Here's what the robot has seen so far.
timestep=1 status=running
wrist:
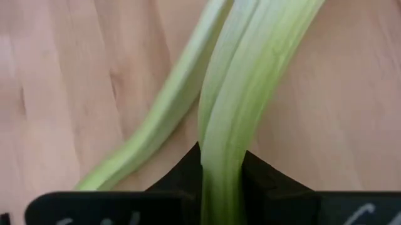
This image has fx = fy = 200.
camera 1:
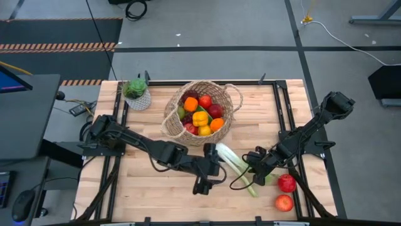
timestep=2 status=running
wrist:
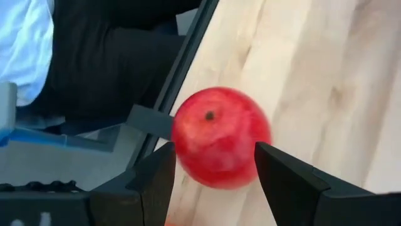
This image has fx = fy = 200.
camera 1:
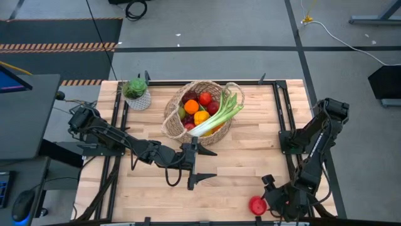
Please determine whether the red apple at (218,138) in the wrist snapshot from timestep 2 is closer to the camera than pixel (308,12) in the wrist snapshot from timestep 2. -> Yep.
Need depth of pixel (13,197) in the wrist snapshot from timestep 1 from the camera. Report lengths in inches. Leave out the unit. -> 7.0
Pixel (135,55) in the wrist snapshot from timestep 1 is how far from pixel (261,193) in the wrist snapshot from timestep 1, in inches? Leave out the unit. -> 5.1
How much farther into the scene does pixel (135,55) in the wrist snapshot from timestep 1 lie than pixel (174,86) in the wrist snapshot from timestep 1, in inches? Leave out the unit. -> 1.5
